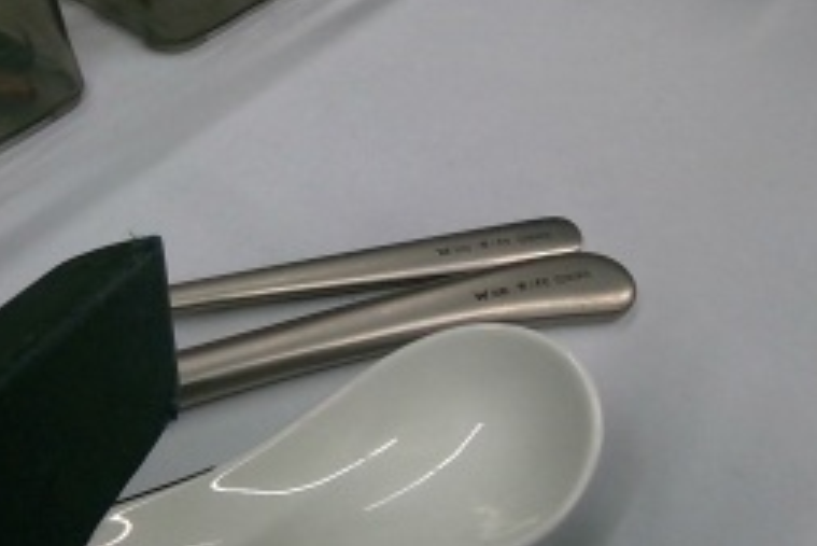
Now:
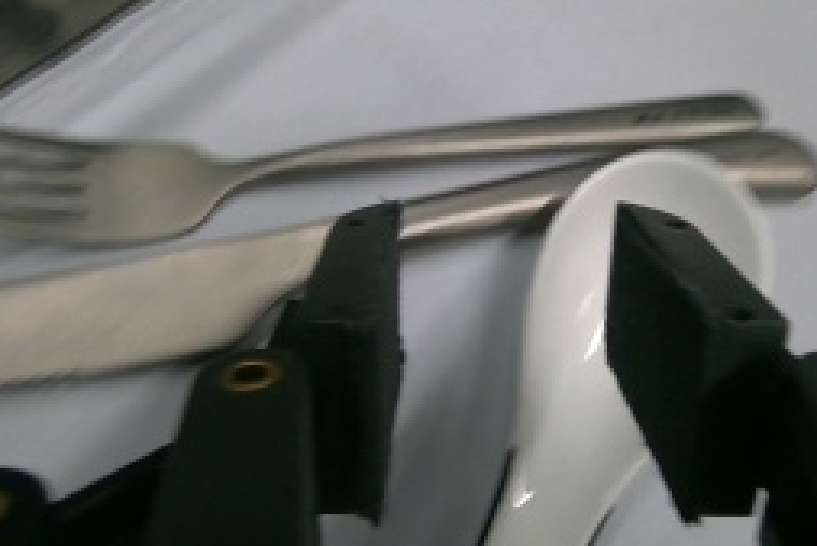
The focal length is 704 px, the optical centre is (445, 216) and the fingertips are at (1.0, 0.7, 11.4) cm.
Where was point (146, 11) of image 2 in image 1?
out of view
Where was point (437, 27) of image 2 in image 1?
[255, 174]
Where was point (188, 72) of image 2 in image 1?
out of view
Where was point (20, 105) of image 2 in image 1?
out of view
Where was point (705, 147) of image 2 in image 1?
[518, 272]
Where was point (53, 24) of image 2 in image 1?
out of view
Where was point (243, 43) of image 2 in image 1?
[56, 204]
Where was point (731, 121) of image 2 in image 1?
[545, 247]
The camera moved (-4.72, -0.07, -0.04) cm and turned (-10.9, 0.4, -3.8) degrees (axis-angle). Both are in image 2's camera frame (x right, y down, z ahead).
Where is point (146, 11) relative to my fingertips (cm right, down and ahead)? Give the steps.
Same point in image 1: out of view, so can't triangulate
Depth by eye ≈ 16.8 cm
Right of the camera = (x − centre x) × depth ÷ focal length = (146 − 445) × 16.8 ÷ 704 = -7.1 cm
Down from the camera = (y − centre y) × depth ÷ focal length = (11 − 216) × 16.8 ÷ 704 = -4.9 cm
From the fingertips = (right, down, depth) − fingertips = (-7.1, -4.9, 16.8) − (1.0, 0.7, 11.4) = (-8.1, -5.6, 5.4) cm
Would the fingertips close on that exact spot? no
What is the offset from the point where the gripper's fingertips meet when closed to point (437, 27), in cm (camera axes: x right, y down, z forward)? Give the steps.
Same point in image 1: (255, 174)
Lens distortion: small
Without the rotation = (255, 174) rotated by (10.9, -0.4, 3.8) degrees = (251, 23)
Disparity in x = 251 − 437 = -186 px
Pixels from centre = 251 − 445 = -194 px
Depth = (focal length × move right − pixels from centre × move ahead) ÷ disparity = (704 × (-4.72) − (-194) × (-0.04)) ÷ (-186) = (-3322.88 − 7.76) ÷ (-186) = -3330.64 ÷ (-186) = 17.9 cm
Right of the camera = (x − centre x) × depth ÷ focal length = (437 − 445) × 17.9 ÷ 704 = -0.2 cm
Down from the camera = (y − centre y) × depth ÷ focal length = (27 − 216) × 17.9 ÷ 704 = -4.8 cm
From the fingertips = (right, down, depth) − fingertips = (-0.2, -4.8, 17.9) − (1.0, 0.7, 11.4) = (-1.2, -5.5, 6.5) cm
Would the fingertips close on that exact spot? no
